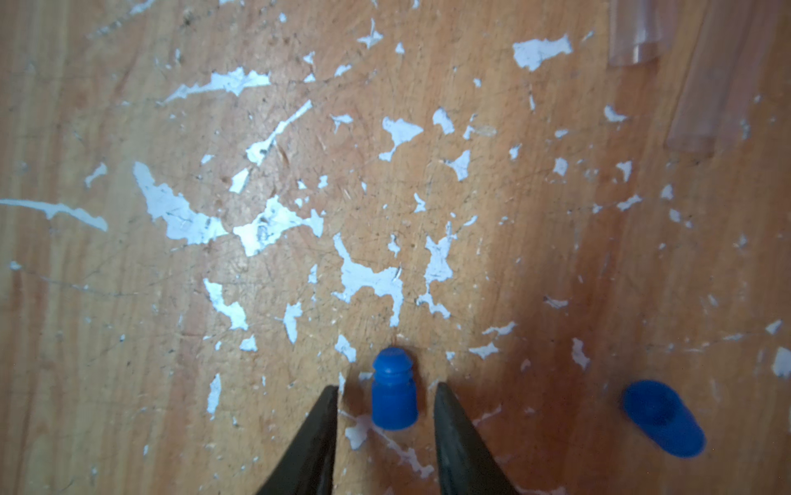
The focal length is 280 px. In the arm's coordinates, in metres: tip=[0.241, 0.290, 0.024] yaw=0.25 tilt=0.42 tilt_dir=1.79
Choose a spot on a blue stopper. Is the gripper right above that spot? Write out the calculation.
Blue stopper: at (393, 396)
Going straight down, the gripper lands at: (388, 399)
Offset right in the picture ≈ 0.002 m
Offset up in the picture ≈ 0.004 m
Picture right, in the arm's axes = (cos(yaw), sin(yaw)) = (cos(0.25), sin(0.25)) = (0.969, 0.247)
Picture up, in the arm's axes = (-sin(yaw), cos(yaw)) = (-0.247, 0.969)
Move = offset right × picture right + offset up × picture up = 0.002 × (0.969, 0.247) + 0.004 × (-0.247, 0.969) = (0.001, 0.004) m
Goal = tip + move = (0.241, 0.290) + (0.001, 0.004) = (0.242, 0.294) m
Length of the move = √(0.001² + 0.004²) = 0.004 m
Lined up (within 0.02 m)? 0.004 < 0.02, so yes
